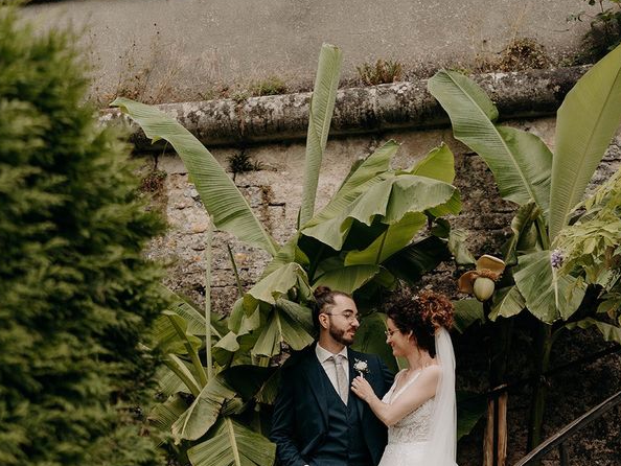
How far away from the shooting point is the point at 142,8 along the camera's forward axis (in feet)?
23.6

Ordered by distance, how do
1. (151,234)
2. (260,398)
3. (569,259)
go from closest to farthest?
1. (151,234)
2. (569,259)
3. (260,398)

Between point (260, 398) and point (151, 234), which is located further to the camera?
point (260, 398)

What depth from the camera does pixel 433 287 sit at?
6091 millimetres

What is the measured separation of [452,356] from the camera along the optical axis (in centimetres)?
455

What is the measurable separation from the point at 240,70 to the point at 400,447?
12.0 feet

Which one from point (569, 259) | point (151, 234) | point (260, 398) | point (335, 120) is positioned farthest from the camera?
point (335, 120)

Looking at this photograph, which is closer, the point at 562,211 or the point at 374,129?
the point at 562,211

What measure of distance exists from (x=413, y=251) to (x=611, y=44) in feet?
7.80

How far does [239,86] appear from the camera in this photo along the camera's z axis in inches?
268

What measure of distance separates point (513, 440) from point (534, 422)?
0.33 metres

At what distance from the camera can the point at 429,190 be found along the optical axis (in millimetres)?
4594

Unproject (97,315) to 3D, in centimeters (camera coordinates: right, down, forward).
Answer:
(-62, 24, 248)

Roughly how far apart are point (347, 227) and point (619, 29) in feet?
9.94

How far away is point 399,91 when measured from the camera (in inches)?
246

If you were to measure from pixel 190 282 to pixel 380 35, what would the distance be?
2474mm

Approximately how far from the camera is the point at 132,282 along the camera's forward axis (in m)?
2.68

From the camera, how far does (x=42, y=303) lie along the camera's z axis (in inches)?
88.6

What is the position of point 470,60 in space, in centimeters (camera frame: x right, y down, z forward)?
(125, -135, 661)

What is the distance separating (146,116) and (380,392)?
226 cm

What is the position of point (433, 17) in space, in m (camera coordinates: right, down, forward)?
(0.98, -1.71, 6.74)

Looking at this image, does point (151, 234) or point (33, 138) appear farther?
point (151, 234)

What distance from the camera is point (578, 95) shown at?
5158 mm
